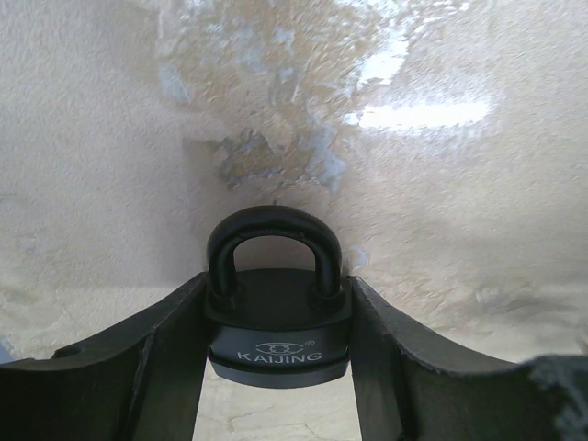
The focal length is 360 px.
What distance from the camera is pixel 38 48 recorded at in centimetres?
9.9

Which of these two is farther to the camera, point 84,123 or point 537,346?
point 537,346

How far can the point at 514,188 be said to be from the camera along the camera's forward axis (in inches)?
5.18

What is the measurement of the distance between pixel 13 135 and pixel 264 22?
0.087m

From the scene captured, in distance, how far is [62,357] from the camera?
0.067 m

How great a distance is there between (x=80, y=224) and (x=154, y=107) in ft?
0.186

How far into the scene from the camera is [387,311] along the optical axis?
10.2 centimetres

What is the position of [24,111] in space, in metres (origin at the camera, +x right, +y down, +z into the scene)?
(-0.084, -0.034, 0.108)

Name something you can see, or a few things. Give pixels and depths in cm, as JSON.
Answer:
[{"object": "black padlock", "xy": [276, 336], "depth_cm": 11.4}]

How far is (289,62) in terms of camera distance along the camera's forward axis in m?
0.104

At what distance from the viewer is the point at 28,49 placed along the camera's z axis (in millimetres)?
99

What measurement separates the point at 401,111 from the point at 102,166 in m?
0.100

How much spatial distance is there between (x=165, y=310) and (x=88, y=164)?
0.058 meters

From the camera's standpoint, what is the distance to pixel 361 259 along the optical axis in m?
0.147

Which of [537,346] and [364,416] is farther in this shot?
[537,346]

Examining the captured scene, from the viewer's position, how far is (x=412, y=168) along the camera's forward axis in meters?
0.125

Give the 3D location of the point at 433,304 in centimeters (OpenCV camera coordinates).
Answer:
(6.2, 3.7, 16.5)

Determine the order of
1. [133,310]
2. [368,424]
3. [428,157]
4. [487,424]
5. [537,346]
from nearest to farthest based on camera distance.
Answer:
1. [487,424]
2. [368,424]
3. [428,157]
4. [133,310]
5. [537,346]
